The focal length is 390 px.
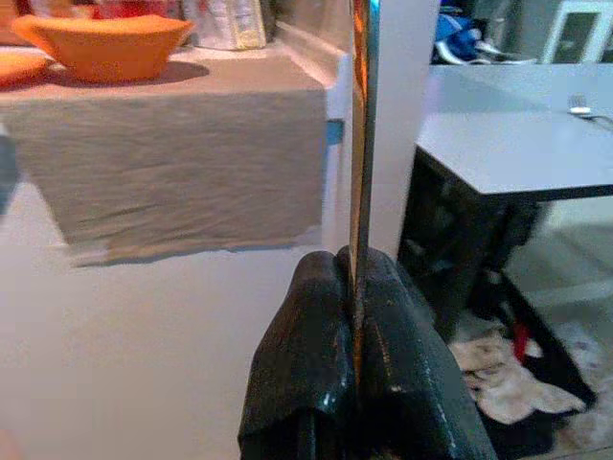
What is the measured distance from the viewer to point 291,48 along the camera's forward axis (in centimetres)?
67.8

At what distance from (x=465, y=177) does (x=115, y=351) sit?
1.851ft

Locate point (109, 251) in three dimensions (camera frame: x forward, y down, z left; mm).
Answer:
(499, 30, 254)

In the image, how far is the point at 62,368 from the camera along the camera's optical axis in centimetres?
60.5

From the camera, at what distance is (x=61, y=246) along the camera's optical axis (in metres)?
0.49

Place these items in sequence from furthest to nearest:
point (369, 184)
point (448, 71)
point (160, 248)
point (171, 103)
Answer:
point (448, 71)
point (160, 248)
point (171, 103)
point (369, 184)

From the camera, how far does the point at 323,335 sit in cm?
6.2

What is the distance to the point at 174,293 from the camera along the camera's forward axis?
0.56 metres

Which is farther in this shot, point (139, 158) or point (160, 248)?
point (160, 248)

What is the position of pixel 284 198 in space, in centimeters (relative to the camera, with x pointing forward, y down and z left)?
(49.7, -3.8, 2.8)

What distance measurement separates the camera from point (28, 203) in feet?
1.47

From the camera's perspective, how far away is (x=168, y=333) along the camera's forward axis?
60.2 cm

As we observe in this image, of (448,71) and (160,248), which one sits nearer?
(160,248)

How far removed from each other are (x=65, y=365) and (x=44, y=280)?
0.573 ft

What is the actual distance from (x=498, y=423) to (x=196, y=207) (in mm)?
736

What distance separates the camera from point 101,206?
457 millimetres

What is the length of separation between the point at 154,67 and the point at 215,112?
10.5cm
